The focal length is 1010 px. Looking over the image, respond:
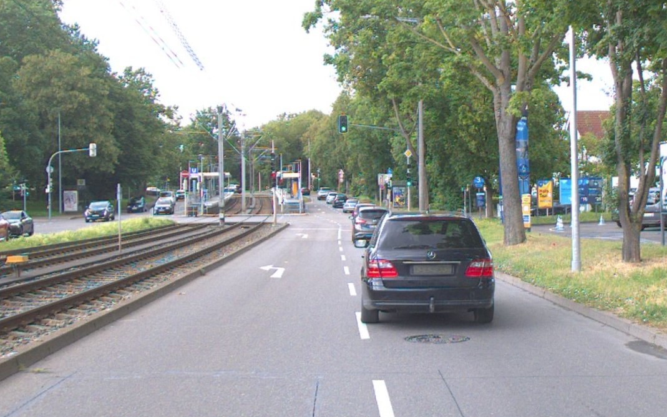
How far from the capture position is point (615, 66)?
63.1 ft

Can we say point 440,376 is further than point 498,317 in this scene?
No

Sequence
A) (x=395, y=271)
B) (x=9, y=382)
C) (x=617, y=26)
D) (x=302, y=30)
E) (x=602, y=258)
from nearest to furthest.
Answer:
(x=9, y=382) → (x=395, y=271) → (x=617, y=26) → (x=602, y=258) → (x=302, y=30)

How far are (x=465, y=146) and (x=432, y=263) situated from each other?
167 feet

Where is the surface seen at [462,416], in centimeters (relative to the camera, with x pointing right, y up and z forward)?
(96, -148, 747)

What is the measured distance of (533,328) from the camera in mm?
12940

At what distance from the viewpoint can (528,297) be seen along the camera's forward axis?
17335 mm

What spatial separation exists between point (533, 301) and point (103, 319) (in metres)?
7.29

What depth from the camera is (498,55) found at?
28530mm

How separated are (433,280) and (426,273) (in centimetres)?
12

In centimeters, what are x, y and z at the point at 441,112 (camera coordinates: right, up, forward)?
(622, 527, 5770)

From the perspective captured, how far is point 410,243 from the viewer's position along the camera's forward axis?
41.2 feet

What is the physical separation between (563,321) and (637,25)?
728 centimetres

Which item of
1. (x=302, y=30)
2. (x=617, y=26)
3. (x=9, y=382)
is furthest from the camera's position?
(x=302, y=30)

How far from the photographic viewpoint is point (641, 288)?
14937mm

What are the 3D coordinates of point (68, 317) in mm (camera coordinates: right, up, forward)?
(-3515, -1387, 13926)

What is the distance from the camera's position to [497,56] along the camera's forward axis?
2862 cm

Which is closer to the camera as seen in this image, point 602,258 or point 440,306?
point 440,306

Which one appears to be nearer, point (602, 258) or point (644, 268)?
point (644, 268)

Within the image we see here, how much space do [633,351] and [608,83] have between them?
9.98 m

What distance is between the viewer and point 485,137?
61.0 meters

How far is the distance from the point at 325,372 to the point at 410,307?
9.55 feet

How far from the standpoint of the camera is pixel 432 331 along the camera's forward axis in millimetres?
12630
